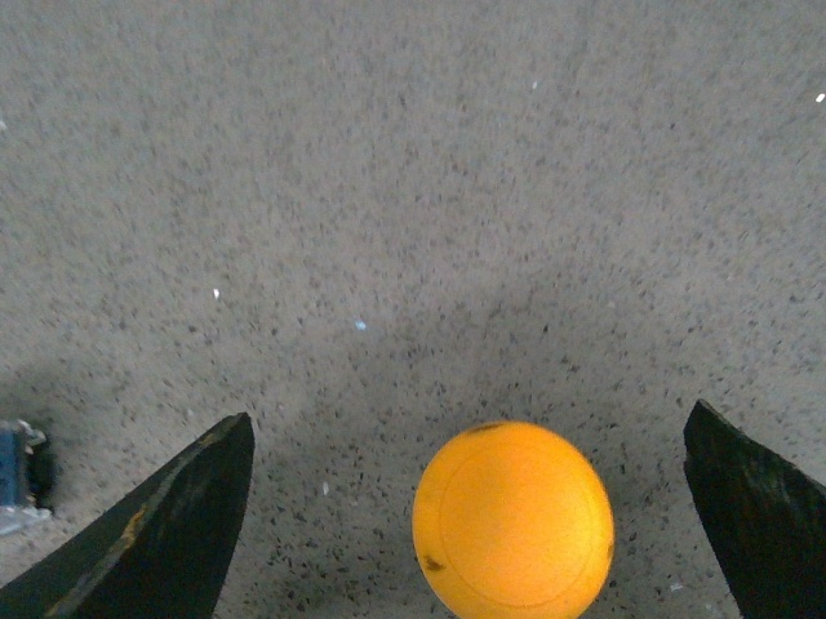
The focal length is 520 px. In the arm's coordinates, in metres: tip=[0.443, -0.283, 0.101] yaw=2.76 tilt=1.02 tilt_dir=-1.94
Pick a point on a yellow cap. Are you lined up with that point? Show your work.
Yellow cap: at (514, 521)
Spot straight below the gripper: (457, 425)
Error right in the picture ≈ 0.008 m
Error up in the picture ≈ -0.018 m
Picture right, in the arm's axes = (cos(yaw), sin(yaw)) = (cos(2.76), sin(2.76)) = (-0.928, 0.372)
Picture up, in the arm's axes = (-sin(yaw), cos(yaw)) = (-0.372, -0.928)
Move = error right × picture right + error up × picture up = 0.008 × (-0.928, 0.372) + (-0.018) × (-0.372, -0.928) = (-0.001, 0.020) m
Goal = tip + move = (0.443, -0.283) + (-0.001, 0.020) = (0.442, -0.263) m
Length of the move = √((-0.001)² + 0.020²) = 0.02002 m
Lined up (within 0.02 m)? 0.02002 ≥ 0.02, so no
